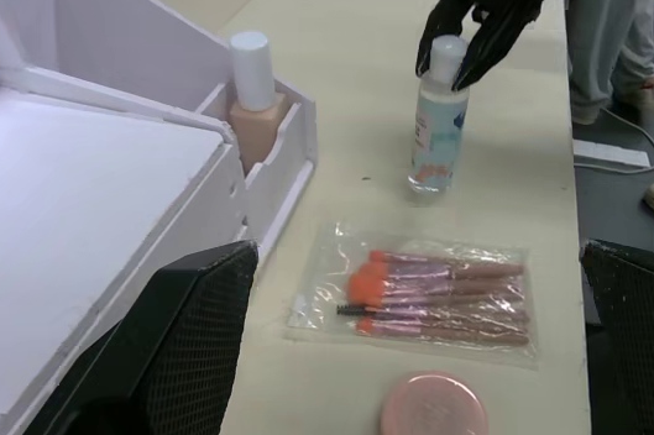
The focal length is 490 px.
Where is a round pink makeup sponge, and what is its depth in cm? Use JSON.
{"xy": [434, 424], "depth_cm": 24.1}
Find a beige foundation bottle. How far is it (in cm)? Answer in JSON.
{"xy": [259, 111], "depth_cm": 31.6}
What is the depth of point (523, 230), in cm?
34.7
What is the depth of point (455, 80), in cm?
30.4
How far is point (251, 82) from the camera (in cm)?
30.3
